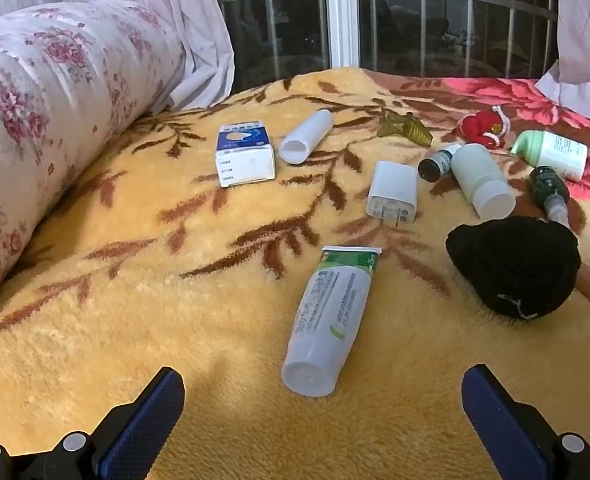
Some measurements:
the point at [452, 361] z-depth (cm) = 13.6
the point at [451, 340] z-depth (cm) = 14.6
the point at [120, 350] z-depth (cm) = 16.0
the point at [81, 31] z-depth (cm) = 31.2
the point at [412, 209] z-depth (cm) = 25.9
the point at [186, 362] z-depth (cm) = 15.2
